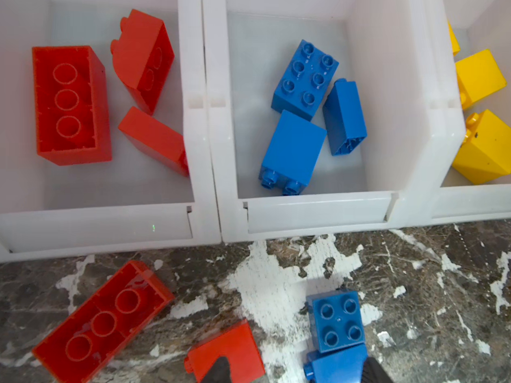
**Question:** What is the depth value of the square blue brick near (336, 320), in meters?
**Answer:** 0.180 meters

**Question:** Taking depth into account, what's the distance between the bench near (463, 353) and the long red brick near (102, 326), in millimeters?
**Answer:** 250 millimeters

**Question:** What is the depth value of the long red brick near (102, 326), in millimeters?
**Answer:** 155 millimeters

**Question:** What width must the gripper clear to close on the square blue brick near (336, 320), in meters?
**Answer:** 0.032 meters

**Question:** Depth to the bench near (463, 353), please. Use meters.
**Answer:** 0.213 meters

